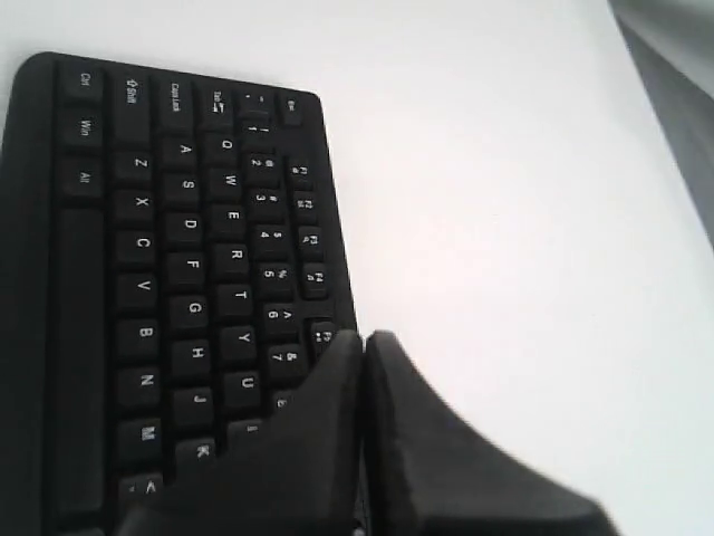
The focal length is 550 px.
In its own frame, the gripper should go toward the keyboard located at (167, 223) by 78 millimeters left and 2 millimeters up.
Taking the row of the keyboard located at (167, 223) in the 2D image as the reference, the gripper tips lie below it.
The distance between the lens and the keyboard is 228 millimeters.
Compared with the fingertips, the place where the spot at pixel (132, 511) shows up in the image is lower.
